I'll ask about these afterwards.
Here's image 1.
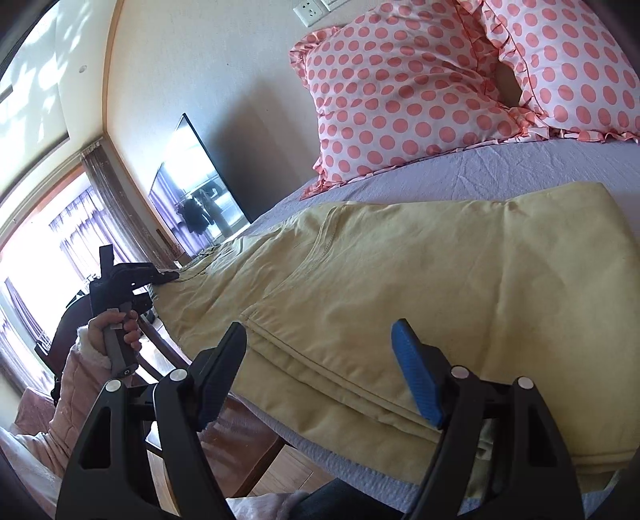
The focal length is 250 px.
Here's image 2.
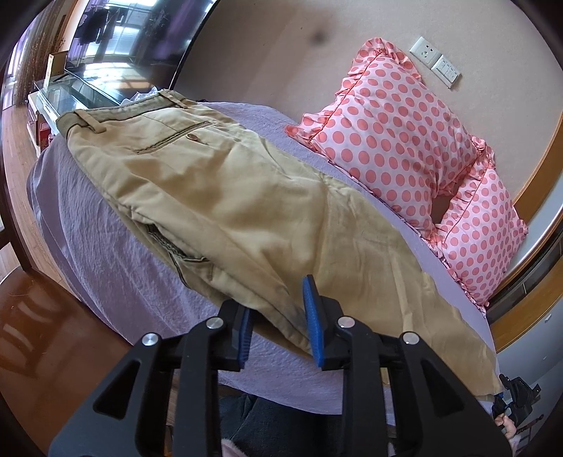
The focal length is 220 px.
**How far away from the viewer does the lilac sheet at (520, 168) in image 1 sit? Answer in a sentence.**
I'd say 21.1 centimetres.

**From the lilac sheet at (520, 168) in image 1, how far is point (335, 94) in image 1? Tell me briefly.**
Best guess: 43.0 centimetres.

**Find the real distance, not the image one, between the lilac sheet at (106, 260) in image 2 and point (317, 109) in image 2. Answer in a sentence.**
It comes to 67.6 centimetres.

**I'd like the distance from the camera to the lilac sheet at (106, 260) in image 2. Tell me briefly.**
Roughly 13.6 centimetres.

